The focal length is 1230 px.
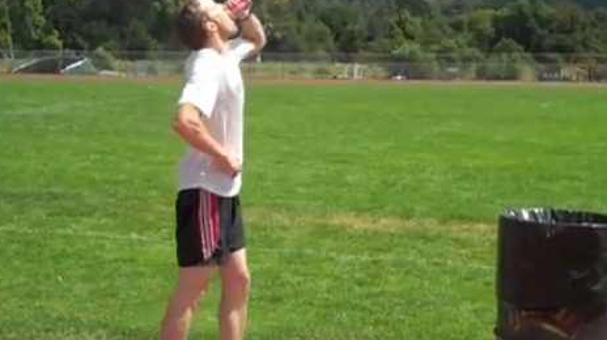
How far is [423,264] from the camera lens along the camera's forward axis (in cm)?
1084

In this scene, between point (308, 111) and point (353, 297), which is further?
point (308, 111)

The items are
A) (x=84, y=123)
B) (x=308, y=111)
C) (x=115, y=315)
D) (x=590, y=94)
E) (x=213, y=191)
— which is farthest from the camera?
(x=590, y=94)

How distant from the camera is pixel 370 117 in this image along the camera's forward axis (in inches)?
1313

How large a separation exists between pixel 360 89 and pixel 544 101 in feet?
39.9

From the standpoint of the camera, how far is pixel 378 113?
3531 cm

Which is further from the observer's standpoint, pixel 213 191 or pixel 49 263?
pixel 49 263

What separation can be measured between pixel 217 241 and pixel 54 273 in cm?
475

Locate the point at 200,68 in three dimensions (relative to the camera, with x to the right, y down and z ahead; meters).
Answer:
(-0.46, -0.45, 5.51)

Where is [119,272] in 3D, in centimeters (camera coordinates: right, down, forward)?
(-151, 85, 1020)

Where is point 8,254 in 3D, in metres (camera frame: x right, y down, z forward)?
(-2.61, 0.75, 10.97)

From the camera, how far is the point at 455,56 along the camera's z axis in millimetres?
73664

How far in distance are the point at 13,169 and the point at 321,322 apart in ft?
35.9

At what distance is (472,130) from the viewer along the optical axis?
28.5 m

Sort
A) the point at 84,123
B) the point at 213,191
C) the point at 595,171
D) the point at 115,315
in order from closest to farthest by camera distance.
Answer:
the point at 213,191
the point at 115,315
the point at 595,171
the point at 84,123

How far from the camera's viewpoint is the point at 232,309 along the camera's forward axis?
5.91 m

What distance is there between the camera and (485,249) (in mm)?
11845

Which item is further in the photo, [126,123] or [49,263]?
[126,123]

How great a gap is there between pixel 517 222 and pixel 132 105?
3215cm

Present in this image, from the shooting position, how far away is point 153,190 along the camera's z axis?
16.1 meters

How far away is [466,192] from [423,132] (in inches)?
443

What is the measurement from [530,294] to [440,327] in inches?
87.8

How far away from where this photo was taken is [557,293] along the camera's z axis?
19.7 ft
